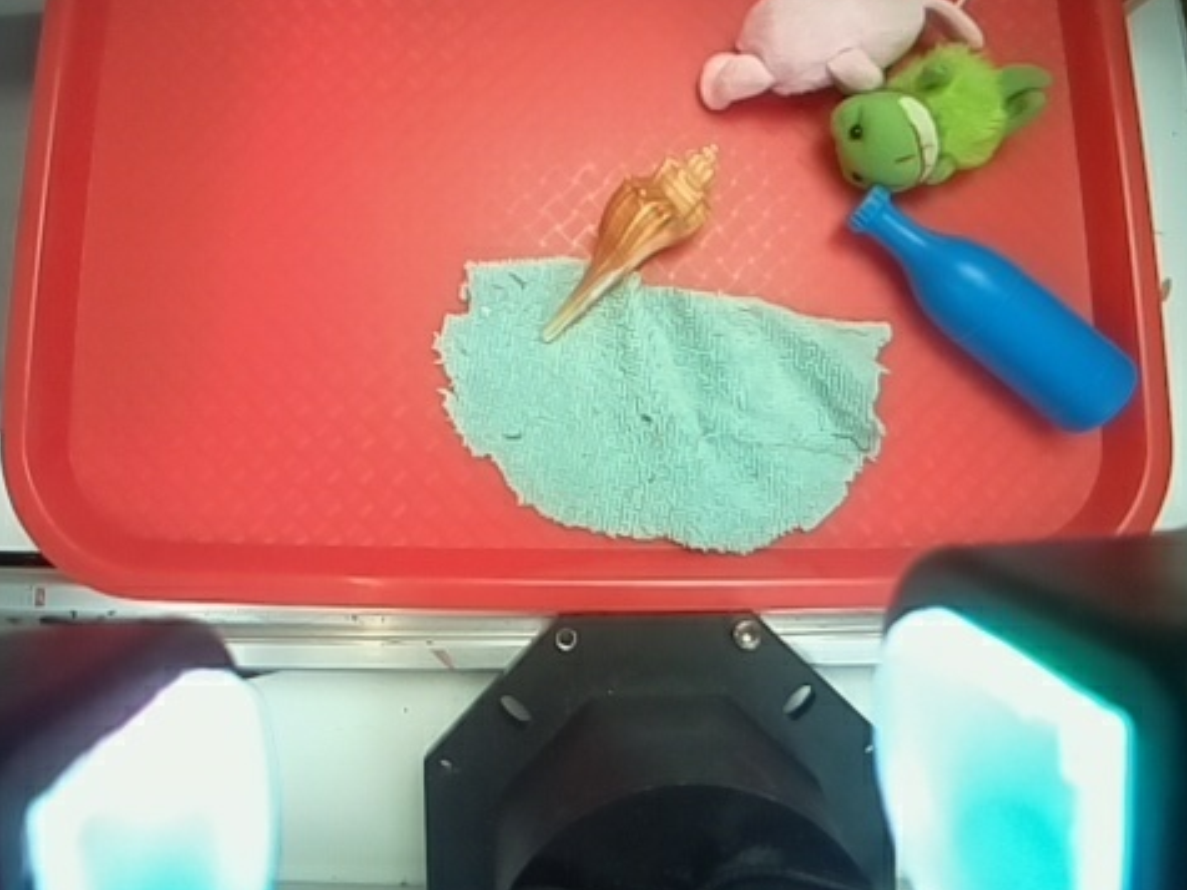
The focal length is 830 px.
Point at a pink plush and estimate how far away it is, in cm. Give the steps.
Position in the image: (824, 36)
Edges: (707, 60), (964, 10)
Apparent size = √((964 − 707)² + (60 − 10)²) = 262 px
Physical size ≈ 9.4 cm
Distance from the camera = focal length × physical size / apparent size = 830 × 9.4 / 262 = 29.8 cm
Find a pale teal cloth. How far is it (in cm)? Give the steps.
Position in the image: (677, 402)
Edges: (443, 367), (873, 455)
Apparent size = √((873 − 443)² + (455 − 367)²) = 439 px
Physical size ≈ 15.8 cm
Distance from the camera = focal length × physical size / apparent size = 830 × 15.8 / 439 = 29.9 cm
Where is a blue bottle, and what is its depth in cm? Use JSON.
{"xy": [996, 312], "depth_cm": 27.3}
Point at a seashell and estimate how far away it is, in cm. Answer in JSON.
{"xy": [644, 223], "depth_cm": 27.6}
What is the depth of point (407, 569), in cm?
28.5
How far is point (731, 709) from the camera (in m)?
0.265
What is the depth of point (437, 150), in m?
0.306
